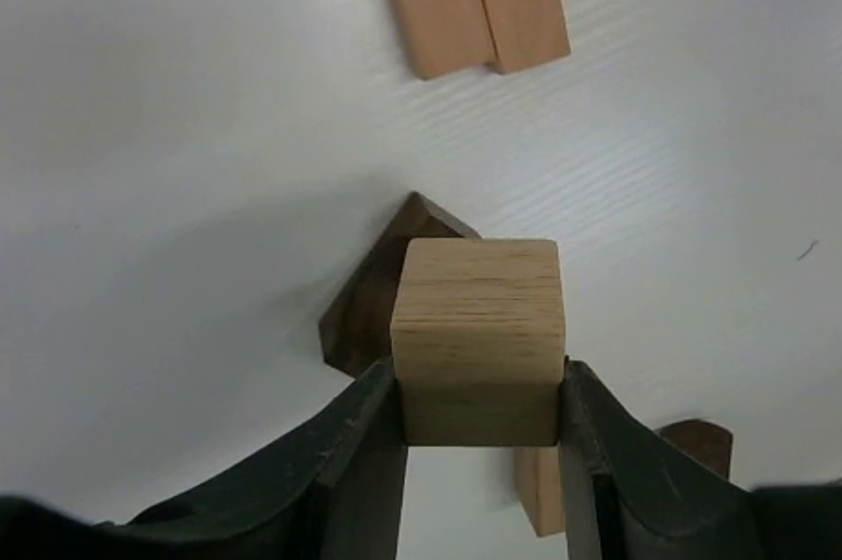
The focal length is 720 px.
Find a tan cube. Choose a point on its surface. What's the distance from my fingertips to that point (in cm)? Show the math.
Where the fingertips would meet: pixel (481, 370), depth ≈ 14.9 cm
Tan cube: pixel (476, 333), depth ≈ 12.3 cm
Forward = object depth − fingertip depth = 12.3 − 14.9 = -2.6 cm
Right of the fingertips ≈ 0.0 cm
Down from the fingertips ≈ -0.9 cm
Total distance = √(forward² + right² + down²) = √((-2.6)² + 0.0² + (-0.9)²) = 2.8 cm
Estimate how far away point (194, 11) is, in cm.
20.5
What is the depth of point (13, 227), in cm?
21.3
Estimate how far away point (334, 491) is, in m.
0.08
